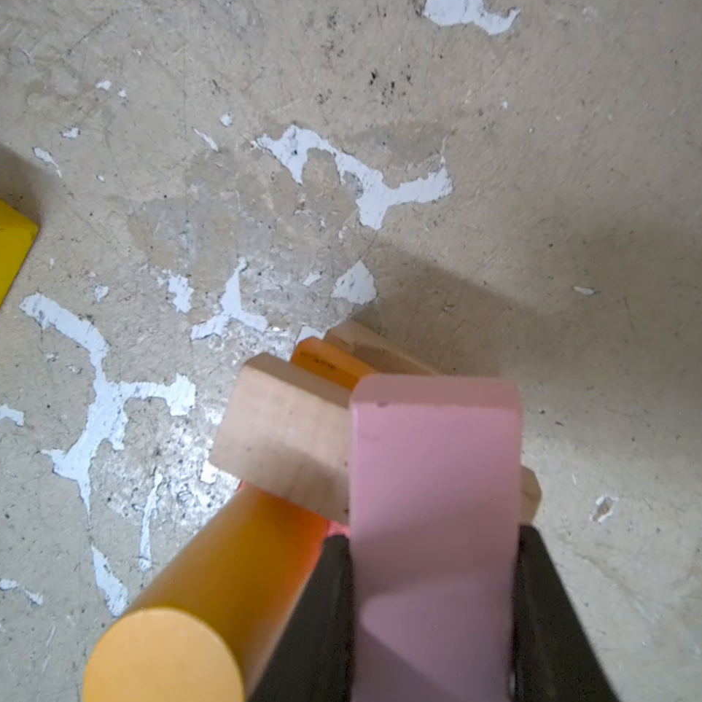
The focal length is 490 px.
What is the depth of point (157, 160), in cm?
17.5
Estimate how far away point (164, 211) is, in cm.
17.5
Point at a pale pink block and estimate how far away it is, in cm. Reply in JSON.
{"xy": [437, 430], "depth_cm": 8.2}
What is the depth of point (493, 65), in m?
0.167
